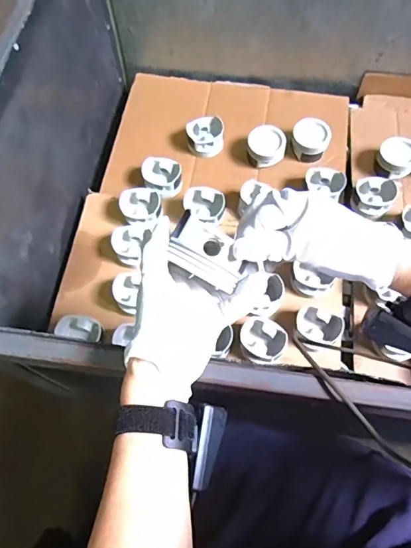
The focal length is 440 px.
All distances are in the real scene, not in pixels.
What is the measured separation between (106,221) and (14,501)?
0.713 meters

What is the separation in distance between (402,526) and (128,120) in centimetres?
88.1

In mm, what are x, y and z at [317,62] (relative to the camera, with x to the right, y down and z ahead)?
(237, -447, 924)

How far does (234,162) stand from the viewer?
0.913m

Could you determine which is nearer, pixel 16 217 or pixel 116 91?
pixel 16 217

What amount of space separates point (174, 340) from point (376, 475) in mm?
247

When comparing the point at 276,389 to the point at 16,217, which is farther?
the point at 16,217

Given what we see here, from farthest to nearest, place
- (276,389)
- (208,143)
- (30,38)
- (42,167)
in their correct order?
(208,143)
(42,167)
(30,38)
(276,389)

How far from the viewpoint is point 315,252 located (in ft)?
1.234

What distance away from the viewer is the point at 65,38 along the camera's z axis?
73.8 centimetres

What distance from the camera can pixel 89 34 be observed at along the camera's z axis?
0.823 meters

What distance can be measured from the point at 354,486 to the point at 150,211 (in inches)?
22.78

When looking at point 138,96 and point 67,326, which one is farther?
point 138,96

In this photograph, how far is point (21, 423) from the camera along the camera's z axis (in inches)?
42.99

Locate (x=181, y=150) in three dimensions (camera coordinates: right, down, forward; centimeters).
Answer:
(-5.1, -26.2, 93.1)

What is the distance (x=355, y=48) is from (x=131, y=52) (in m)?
0.473

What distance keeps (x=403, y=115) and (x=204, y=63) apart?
44.9cm

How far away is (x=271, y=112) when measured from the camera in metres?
0.962

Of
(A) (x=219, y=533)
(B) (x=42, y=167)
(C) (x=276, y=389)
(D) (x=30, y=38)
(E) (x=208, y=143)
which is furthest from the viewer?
(E) (x=208, y=143)

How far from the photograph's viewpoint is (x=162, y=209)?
866mm

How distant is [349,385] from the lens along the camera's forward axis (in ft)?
1.292

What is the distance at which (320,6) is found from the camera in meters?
0.815

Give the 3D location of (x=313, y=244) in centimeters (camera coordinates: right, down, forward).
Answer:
(9.3, -2.6, 37.8)
